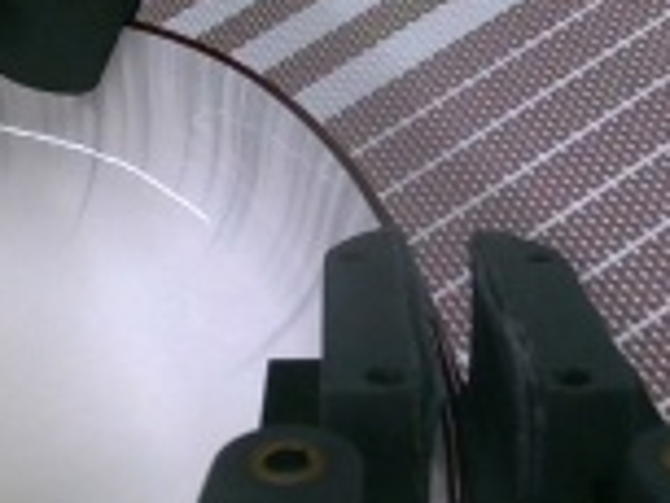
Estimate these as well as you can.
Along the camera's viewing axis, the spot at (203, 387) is 156 mm out.
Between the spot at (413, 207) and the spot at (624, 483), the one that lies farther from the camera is the spot at (413, 207).
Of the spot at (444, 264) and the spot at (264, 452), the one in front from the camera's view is the spot at (264, 452).
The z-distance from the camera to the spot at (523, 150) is 180 mm.
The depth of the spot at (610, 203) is 168 mm.
